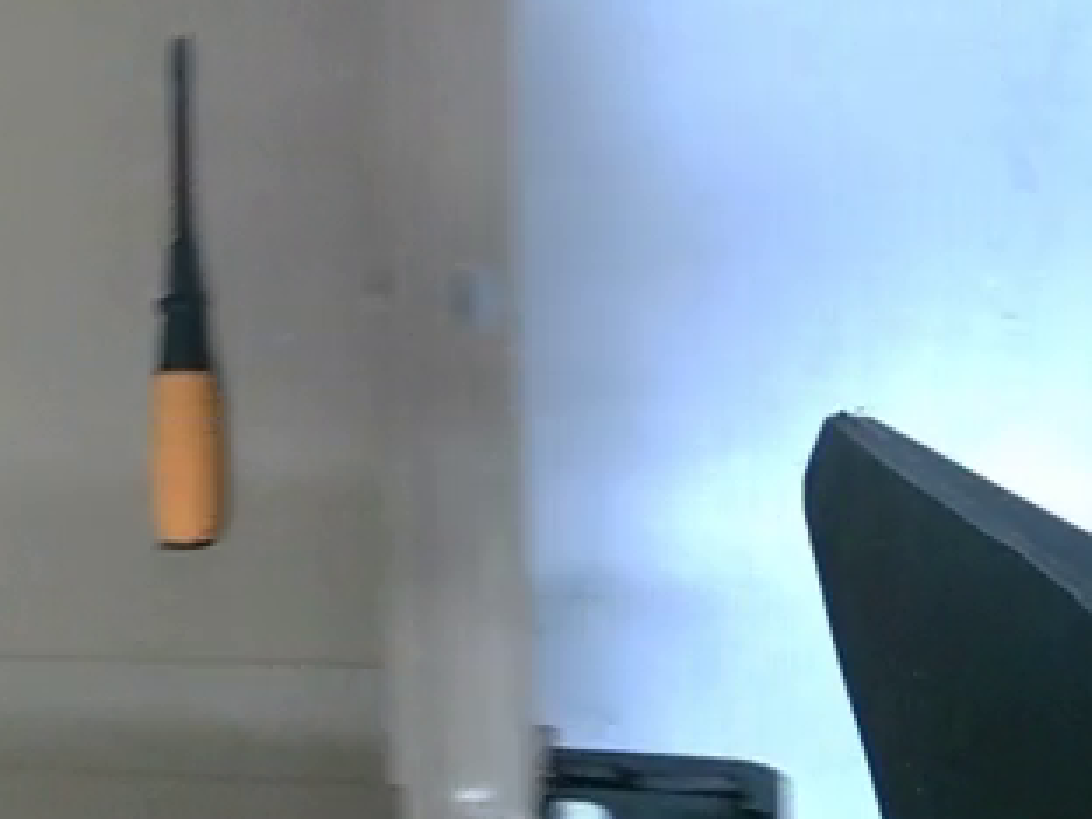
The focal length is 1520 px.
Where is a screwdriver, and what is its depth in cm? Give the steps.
Location: (183, 390)
Opposite edges: (187, 40), (187, 547)
Span in pixels = 547 - 40 = 507 px
True span ≈ 16.2 cm
Distance = focal length * true span / span in pixels = 1520 * 16.2 / 507 = 48.6 cm
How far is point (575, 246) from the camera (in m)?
0.47
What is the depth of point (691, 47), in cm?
46.1
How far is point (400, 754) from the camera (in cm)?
30.3
